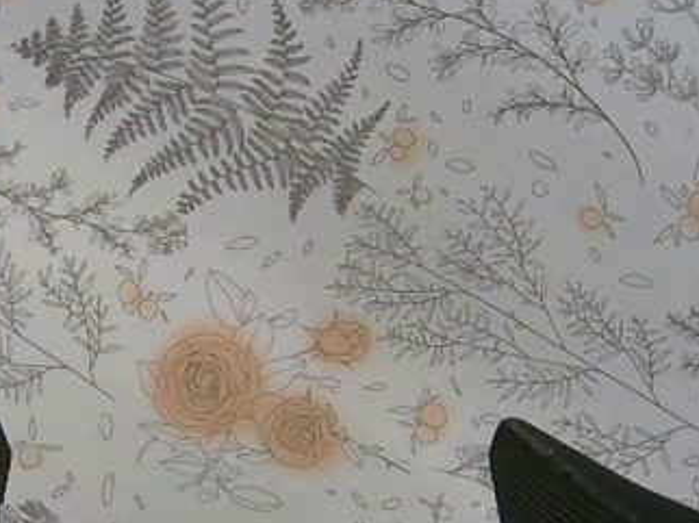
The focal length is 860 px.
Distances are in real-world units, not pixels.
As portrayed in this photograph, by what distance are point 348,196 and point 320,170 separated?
1.5cm

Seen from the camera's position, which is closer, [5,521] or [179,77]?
[5,521]

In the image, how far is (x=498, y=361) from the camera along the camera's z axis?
333 millimetres

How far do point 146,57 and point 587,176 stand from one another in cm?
18.2

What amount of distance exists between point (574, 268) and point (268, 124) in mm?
132

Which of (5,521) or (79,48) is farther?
(79,48)

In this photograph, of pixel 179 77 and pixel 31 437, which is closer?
pixel 31 437

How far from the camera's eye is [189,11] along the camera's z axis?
35.5cm

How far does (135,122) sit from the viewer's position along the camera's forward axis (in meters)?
0.347

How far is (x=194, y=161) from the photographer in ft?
1.131

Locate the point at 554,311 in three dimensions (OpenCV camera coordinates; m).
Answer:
(0.078, 0.020, 0.336)

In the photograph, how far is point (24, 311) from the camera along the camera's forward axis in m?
0.334

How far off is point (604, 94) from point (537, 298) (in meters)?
0.084

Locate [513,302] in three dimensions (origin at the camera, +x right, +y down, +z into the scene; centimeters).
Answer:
(6.2, 1.6, 33.6)

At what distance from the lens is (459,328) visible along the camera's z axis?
335mm

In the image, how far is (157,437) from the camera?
1.072 ft

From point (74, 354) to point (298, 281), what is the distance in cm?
9.5

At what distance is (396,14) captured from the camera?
1.164ft

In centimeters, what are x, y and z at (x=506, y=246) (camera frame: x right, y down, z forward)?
(6.0, -0.5, 34.0)

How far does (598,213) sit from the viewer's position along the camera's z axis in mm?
342

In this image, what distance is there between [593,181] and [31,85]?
0.230m
